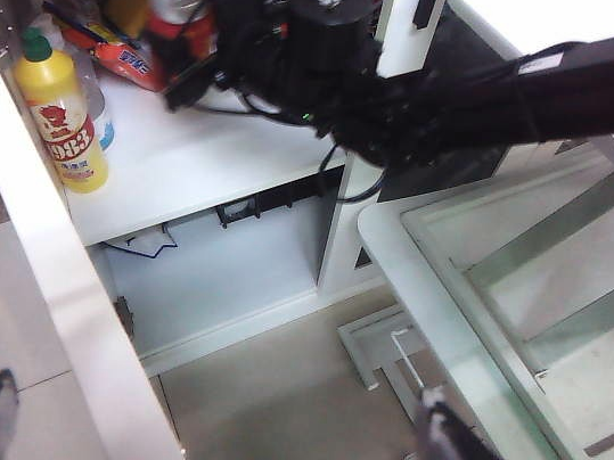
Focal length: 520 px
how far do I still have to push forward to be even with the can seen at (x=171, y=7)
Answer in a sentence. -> The approach-axis offset between the TCP and the can seen at (x=171, y=7) is 40.9 centimeters.
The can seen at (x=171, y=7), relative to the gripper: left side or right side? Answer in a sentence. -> To line up with the can seen at (x=171, y=7), the gripper must shift left.
